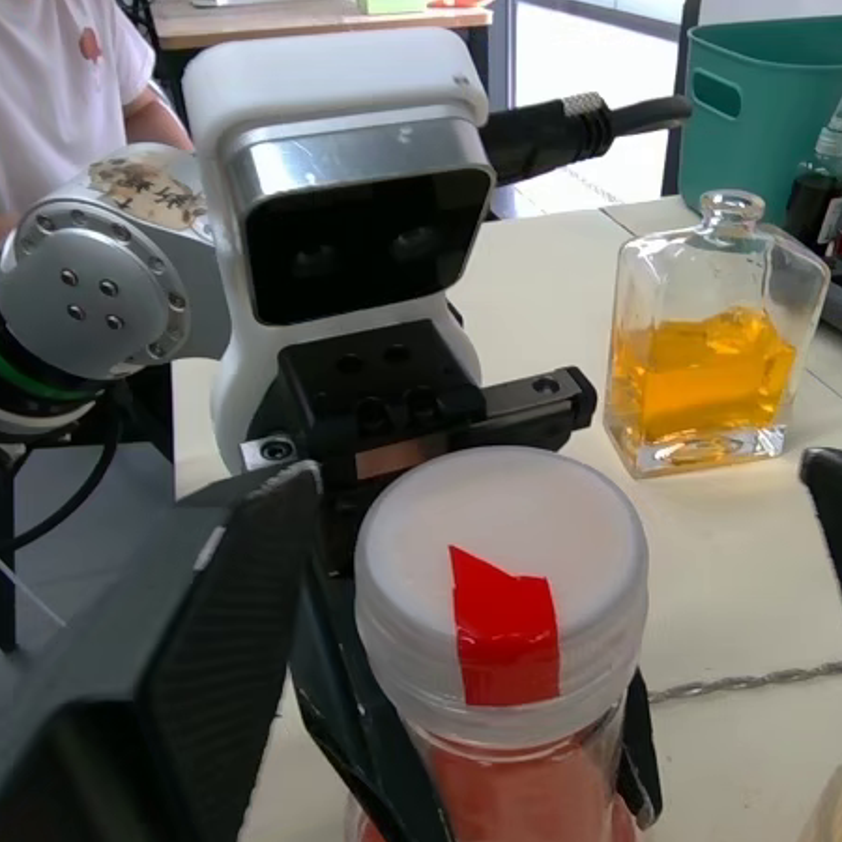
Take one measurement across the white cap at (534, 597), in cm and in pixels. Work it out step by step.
Real size ≈ 3.8 cm
Edges: (356, 597), (646, 597)
Apparent size = 646 - 356 = 290 px
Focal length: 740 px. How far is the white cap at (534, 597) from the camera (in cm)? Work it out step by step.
Depth = focal length * real size / apparent size = 740 * 3.8 / 290 = 9.7 cm
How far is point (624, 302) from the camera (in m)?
0.37
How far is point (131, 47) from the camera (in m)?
1.11
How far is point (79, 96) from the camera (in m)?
0.96
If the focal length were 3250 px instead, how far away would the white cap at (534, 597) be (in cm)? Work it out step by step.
Depth = focal length * real size / apparent size = 3250 * 3.8 / 290 = 42.6 cm
